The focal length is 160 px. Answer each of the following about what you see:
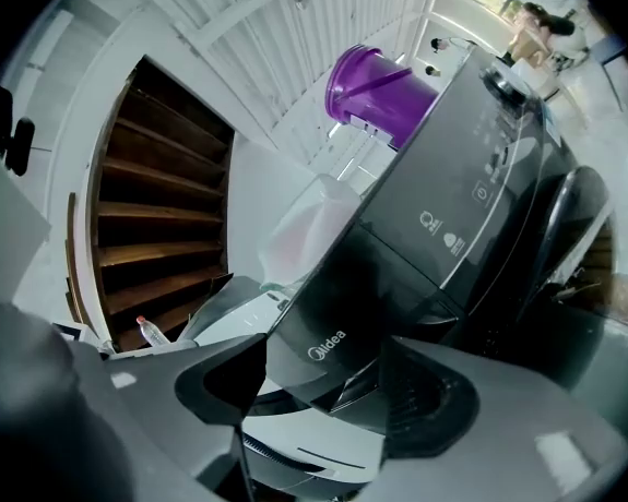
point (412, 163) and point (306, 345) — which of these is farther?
point (306, 345)

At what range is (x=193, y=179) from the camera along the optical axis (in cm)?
122.9

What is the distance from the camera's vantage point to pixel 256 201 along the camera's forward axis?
1507mm

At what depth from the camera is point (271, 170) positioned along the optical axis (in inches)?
58.62

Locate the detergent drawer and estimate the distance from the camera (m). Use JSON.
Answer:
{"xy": [330, 348], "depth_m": 0.141}

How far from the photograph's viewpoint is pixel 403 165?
0.109 metres

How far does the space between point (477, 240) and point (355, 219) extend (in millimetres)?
104

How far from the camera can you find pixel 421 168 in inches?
4.16

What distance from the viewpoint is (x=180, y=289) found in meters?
1.077

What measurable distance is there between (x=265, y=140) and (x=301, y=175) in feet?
2.786

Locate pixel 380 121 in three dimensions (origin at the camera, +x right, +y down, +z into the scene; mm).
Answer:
(102, -206, 212)

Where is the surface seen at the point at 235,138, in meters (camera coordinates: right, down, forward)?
(-0.845, -1.194, 1.492)

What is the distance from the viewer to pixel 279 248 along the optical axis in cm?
19.8

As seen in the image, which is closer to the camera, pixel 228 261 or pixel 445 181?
pixel 445 181

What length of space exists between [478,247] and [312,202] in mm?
180

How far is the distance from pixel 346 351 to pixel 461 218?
0.151 m

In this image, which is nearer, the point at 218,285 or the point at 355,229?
the point at 355,229

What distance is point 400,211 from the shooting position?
113 millimetres
